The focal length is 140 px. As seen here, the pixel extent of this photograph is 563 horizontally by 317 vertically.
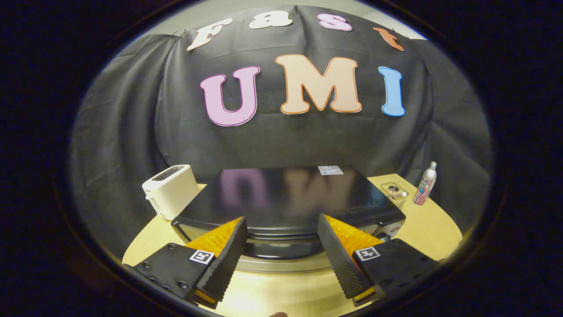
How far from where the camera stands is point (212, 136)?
0.586 m

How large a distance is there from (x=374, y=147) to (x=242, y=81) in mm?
676

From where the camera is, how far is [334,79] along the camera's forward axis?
45.6cm

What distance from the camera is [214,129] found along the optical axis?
0.572 m

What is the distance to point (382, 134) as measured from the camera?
1.828ft

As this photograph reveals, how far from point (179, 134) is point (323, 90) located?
713 millimetres

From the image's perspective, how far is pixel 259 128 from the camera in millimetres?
564

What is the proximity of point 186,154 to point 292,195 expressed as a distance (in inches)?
26.65

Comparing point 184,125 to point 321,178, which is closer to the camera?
point 321,178

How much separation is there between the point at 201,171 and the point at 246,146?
1.005 ft

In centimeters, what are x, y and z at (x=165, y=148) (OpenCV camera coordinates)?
(-67.8, -10.5, 60.5)

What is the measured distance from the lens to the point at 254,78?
0.470 metres

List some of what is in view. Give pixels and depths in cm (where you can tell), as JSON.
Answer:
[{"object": "toaster oven", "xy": [288, 193], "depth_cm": 21.7}, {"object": "table", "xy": [433, 229]}]

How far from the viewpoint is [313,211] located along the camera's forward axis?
0.173 meters

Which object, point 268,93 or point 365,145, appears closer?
point 268,93

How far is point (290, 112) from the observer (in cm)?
52.8

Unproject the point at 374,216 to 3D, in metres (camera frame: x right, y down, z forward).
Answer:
(0.113, 0.075, 0.144)

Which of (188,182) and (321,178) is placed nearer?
(321,178)
